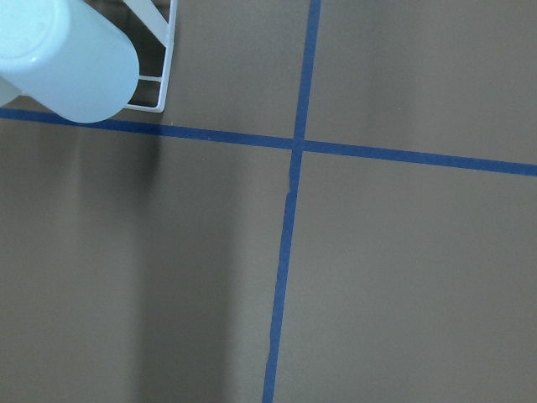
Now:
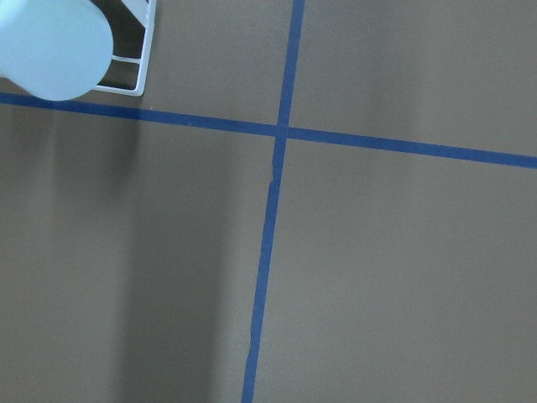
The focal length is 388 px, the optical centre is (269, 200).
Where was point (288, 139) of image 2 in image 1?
[304, 152]
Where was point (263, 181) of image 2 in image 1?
[281, 193]
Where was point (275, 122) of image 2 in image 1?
[291, 136]
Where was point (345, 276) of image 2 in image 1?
[360, 283]
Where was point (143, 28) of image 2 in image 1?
[164, 48]
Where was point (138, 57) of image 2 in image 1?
[160, 75]
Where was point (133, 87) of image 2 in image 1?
[155, 104]
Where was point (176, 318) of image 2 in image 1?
[198, 325]
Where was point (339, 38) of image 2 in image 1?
[352, 53]
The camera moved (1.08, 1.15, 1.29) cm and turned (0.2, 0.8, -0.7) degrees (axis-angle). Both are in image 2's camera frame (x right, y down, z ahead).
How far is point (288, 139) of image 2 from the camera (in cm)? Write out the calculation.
Match in image 1: (304, 152)
Lens distortion: small
Without the rotation = (304, 152) rotated by (-0.2, -0.8, 0.7) degrees = (299, 154)
Parallax in y = 154 − 139 = 15 px
Pixels from centre = 154 − 200 = -46 px
Depth = (focal length × move down − pixels from centre × move ahead) ÷ parallax = (388 × 1.15 − (-46) × 1.29) ÷ 15 = (446.2 − (-59.34)) ÷ 15 = 505.54 ÷ 15 = 33.7 cm
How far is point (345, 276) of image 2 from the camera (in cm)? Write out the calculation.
Match in image 1: (360, 283)
Lens distortion: small
Without the rotation = (360, 283) rotated by (-0.2, -0.8, 0.7) degrees = (353, 285)
Parallax in y = 285 − 276 = 9 px, too small to triangulate
Estimated depth ≈ 34.2 cm
